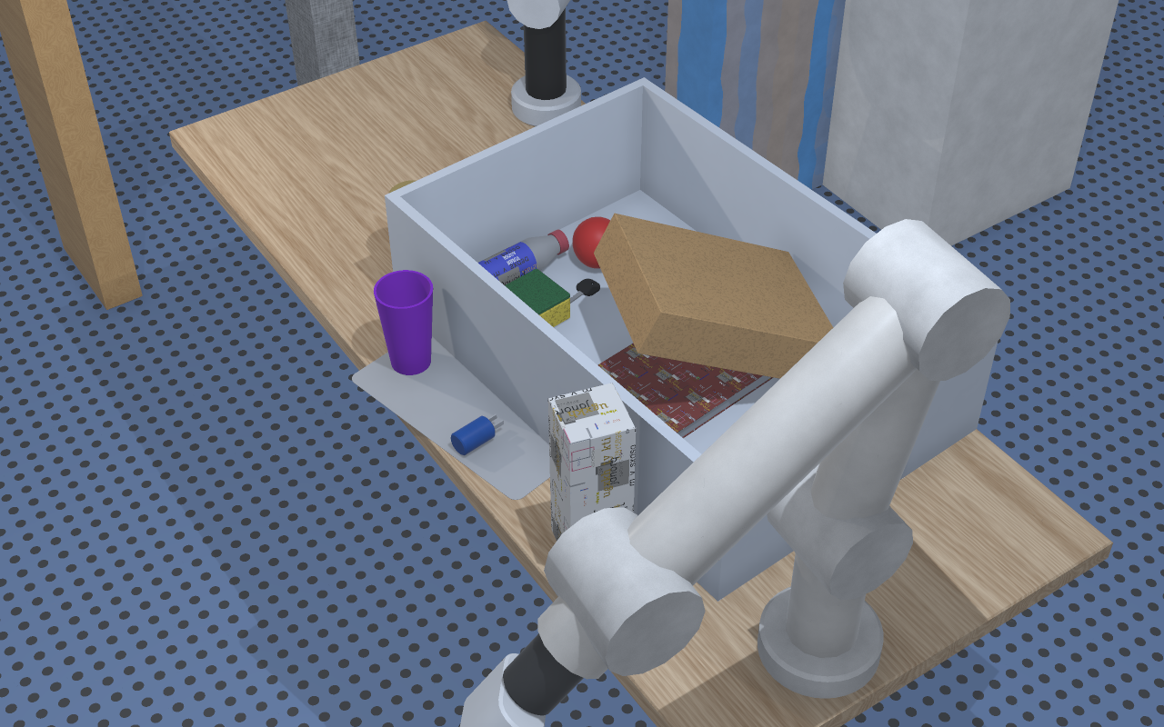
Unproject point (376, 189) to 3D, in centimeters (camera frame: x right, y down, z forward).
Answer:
(-28.0, -23.7, 215.7)

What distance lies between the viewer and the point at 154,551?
9.223ft

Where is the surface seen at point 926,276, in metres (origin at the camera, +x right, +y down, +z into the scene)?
(0.275, -0.070, 1.268)

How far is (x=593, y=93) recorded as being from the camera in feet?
12.651

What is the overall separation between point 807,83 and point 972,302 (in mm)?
2159

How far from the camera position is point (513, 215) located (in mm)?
2013

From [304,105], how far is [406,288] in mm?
559

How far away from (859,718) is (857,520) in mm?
1238

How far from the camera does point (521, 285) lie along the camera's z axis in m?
1.943

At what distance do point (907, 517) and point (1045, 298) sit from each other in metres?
1.714

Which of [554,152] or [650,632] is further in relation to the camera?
[554,152]

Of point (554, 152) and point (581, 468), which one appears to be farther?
point (554, 152)

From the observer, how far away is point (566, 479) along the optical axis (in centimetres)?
157.8

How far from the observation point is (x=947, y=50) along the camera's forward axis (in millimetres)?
3057

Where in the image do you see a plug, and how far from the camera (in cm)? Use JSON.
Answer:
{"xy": [475, 434], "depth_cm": 178.3}

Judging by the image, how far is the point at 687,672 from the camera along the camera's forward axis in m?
1.578

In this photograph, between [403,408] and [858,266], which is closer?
[858,266]

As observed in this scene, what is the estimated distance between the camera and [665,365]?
1872 mm

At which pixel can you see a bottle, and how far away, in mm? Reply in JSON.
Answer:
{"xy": [526, 256], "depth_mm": 1986}
